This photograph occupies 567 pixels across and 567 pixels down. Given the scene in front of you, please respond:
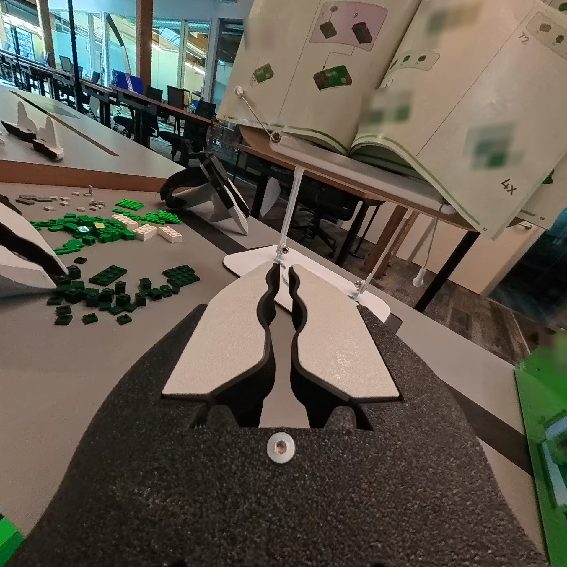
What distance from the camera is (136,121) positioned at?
3.284 meters

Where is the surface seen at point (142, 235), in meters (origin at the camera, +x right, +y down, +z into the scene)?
(-0.188, -0.064, 0.316)

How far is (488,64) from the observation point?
196mm

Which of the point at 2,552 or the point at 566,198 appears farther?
the point at 566,198

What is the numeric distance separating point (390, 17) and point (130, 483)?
35.9 centimetres

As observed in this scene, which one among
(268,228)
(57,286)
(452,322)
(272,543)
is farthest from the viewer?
(452,322)

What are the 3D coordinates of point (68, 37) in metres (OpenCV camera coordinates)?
(-4.388, -5.020, 4.845)

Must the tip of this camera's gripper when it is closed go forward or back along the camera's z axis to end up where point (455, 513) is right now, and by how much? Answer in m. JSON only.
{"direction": "back", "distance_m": 0.102}

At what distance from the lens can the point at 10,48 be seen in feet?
15.188

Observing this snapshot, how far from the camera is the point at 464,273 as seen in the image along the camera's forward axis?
3.081 m

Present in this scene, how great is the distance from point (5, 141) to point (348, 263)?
2.437 metres

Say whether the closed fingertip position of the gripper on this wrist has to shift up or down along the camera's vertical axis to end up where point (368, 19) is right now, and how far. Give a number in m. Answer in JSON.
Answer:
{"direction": "up", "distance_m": 0.239}

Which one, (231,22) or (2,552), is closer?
(2,552)

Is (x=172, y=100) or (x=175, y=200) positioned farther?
(x=172, y=100)

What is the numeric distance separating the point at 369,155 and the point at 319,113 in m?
0.067

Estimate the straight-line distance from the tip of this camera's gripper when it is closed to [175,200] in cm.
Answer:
38.0

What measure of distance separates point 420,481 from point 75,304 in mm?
254

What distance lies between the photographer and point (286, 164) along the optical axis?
5.529 feet

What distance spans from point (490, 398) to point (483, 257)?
11.497ft

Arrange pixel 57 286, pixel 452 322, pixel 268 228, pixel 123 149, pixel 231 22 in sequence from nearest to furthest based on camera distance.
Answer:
pixel 57 286 → pixel 268 228 → pixel 123 149 → pixel 452 322 → pixel 231 22

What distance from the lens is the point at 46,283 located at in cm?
19.2

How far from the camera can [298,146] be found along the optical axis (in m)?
0.260

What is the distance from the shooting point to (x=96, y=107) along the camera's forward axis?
3.987m

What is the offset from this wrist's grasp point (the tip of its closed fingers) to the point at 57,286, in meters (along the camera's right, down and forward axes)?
(-0.193, 0.012, 0.060)

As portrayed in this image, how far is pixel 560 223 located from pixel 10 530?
3.883 metres

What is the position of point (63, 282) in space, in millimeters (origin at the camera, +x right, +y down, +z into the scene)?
(-192, -1, 208)

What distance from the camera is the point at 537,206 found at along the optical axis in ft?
0.691
